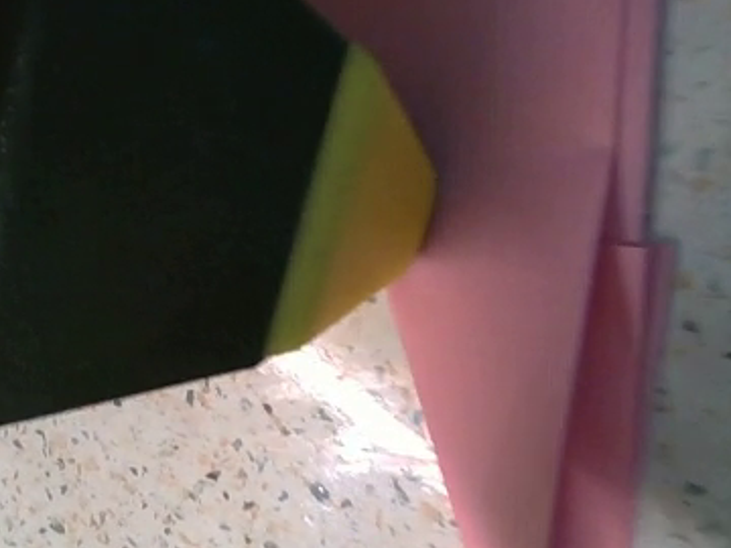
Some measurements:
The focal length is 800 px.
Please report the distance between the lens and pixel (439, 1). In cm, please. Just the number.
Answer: 11.9
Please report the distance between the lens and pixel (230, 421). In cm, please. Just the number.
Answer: 14.4
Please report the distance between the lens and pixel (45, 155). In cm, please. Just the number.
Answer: 6.9
